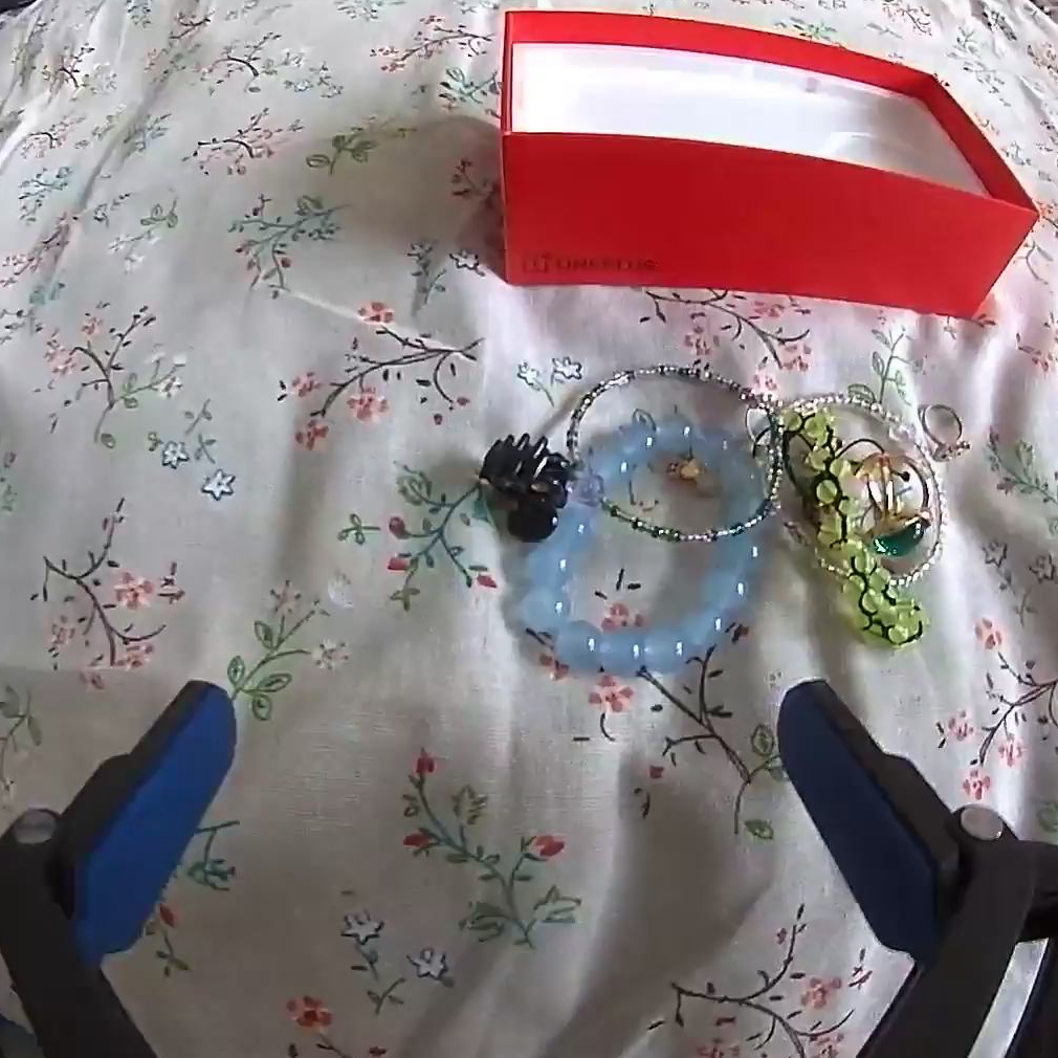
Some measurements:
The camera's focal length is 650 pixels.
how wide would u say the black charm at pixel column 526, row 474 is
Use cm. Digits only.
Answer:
1.9
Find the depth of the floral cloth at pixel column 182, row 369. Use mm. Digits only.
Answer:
188
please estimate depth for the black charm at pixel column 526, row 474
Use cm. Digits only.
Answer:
15.6
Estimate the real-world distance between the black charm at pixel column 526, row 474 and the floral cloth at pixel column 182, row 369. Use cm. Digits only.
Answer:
11.9
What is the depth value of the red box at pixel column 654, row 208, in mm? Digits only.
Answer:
166
